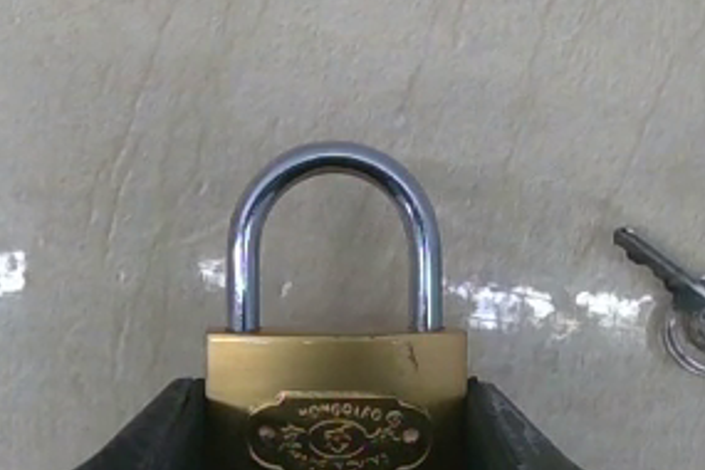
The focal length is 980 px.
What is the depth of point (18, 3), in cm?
17.0
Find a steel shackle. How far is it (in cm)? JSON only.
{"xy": [248, 248], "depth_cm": 14.4}
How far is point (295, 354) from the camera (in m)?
0.13
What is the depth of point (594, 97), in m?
0.17
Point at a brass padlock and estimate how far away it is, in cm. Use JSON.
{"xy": [332, 426], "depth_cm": 12.9}
